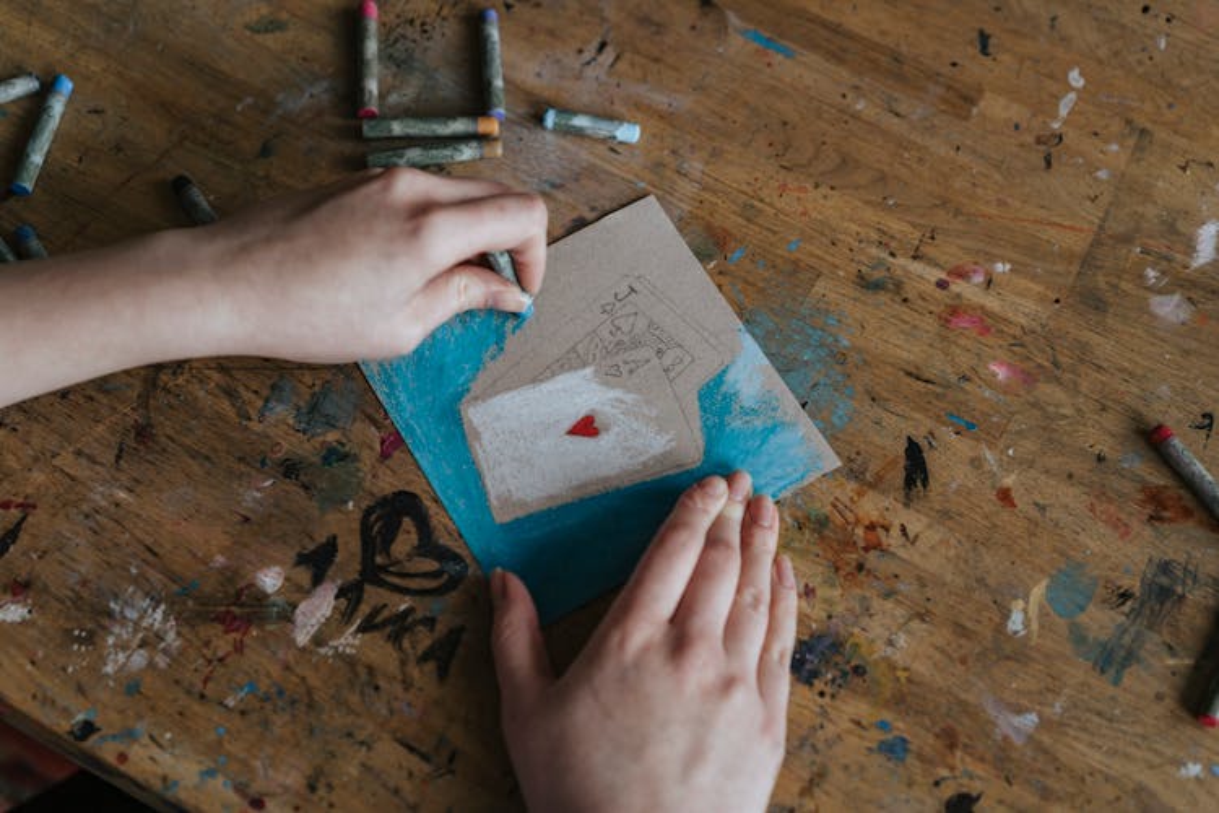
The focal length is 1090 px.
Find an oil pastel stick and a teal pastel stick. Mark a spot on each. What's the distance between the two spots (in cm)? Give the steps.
Oil pastel stick: at (433, 127), depth ≈ 53.9 cm
Teal pastel stick: at (41, 137), depth ≈ 52.6 cm
Offset across the image ≈ 18.7 cm
Depth offset = 53.9 - 52.6 = 1.3 cm
Straight-line distance = √(offset across the image² + depth offset²) = √(18.7² + 1.3²) = 18.7 cm
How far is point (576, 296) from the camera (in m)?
0.528
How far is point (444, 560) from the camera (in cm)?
49.2
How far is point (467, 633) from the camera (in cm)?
48.4
